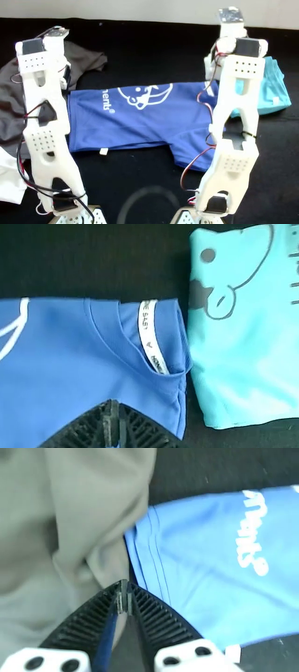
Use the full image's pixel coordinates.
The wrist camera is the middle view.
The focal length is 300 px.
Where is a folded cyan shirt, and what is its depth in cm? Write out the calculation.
Pixel: (265, 333)
Edge pixels: (266, 224), (266, 422)
Size in pixels = 422 − 224 = 198 px
Actual size ≈ 14.0 cm
Distance = focal length × actual size ÷ size in pixels = 300 × 14.0 ÷ 198 = 21.2 cm
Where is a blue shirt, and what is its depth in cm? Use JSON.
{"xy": [19, 379], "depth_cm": 23.5}
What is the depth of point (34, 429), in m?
0.24
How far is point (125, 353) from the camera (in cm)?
22.1
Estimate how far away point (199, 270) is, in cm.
21.2
